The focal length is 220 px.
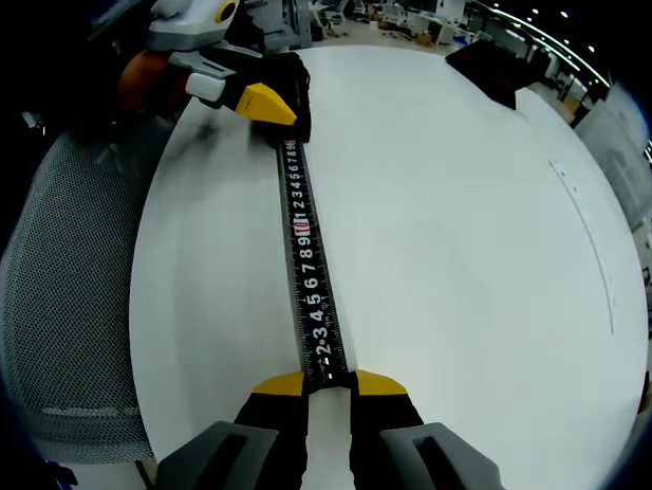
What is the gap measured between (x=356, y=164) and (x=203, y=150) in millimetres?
168

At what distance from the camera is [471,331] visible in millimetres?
122

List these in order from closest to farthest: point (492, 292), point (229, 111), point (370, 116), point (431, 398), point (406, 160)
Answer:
point (431, 398)
point (492, 292)
point (406, 160)
point (370, 116)
point (229, 111)

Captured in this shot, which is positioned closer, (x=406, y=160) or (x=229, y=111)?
(x=406, y=160)

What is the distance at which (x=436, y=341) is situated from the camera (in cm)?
12.2

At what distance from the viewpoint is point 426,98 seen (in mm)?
225

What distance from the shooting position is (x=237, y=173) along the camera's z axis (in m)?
0.186

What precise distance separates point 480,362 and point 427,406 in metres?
0.048

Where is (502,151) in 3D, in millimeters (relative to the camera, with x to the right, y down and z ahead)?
(207, -115, 188)

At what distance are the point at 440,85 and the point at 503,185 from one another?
0.664 ft

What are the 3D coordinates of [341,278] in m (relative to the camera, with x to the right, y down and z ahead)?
(0.010, 0.022, 0.143)

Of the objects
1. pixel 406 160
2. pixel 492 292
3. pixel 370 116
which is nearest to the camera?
pixel 492 292

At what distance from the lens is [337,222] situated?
159 mm

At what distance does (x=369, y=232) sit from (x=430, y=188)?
0.226 ft

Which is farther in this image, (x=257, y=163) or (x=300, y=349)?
(x=257, y=163)

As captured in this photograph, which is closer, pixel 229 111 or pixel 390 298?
pixel 390 298

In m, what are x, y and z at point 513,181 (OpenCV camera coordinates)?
(0.198, -0.072, 0.170)

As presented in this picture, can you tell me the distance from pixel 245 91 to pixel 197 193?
102 millimetres

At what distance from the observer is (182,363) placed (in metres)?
0.123

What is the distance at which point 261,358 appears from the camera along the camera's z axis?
12.5cm

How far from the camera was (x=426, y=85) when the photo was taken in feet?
0.798

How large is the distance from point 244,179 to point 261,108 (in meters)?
0.064

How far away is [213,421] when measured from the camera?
0.105 m
